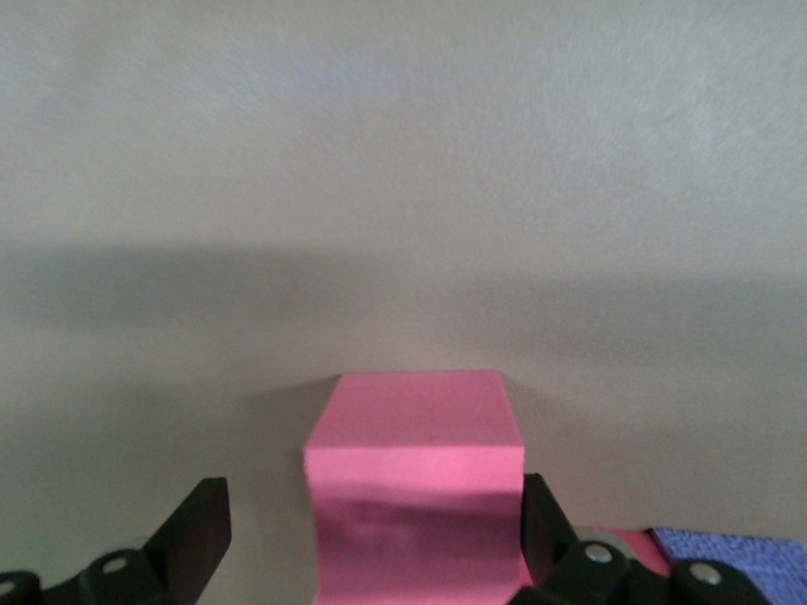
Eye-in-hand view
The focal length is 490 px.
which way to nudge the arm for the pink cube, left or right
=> right
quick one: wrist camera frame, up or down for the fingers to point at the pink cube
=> up
